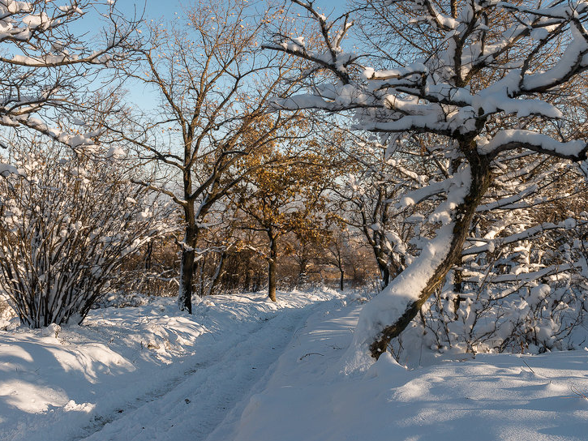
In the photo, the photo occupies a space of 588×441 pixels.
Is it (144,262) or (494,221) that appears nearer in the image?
(494,221)

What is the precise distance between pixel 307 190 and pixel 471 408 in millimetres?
15912

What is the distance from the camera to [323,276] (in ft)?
199

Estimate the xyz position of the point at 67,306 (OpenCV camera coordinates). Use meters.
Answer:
(-3.92, 1.47, 7.69)

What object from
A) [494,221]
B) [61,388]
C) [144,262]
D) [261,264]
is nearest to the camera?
[61,388]

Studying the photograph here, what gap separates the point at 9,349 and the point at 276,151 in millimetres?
12612

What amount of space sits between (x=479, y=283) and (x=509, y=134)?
6.94 feet

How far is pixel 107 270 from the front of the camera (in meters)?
7.87

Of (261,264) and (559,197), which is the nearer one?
(559,197)

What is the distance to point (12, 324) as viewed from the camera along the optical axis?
8481mm

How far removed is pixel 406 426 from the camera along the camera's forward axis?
2.74 metres

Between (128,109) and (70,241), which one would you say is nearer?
(70,241)

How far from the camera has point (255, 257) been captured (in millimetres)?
32481

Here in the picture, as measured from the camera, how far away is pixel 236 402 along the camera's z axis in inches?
214

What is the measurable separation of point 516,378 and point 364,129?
2687 millimetres

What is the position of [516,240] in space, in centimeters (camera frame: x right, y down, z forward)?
(267, 22, 581)

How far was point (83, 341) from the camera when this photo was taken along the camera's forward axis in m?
6.88

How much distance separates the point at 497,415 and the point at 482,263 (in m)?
6.04

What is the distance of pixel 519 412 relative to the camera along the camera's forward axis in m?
2.65

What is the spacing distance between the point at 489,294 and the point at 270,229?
44.4ft

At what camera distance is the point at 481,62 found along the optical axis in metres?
5.40

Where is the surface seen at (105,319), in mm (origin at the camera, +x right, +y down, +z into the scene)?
(-4117, 2144, 9797)

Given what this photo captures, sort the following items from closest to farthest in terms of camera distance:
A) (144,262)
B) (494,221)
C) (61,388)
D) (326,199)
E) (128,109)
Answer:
(61,388) < (494,221) < (128,109) < (326,199) < (144,262)
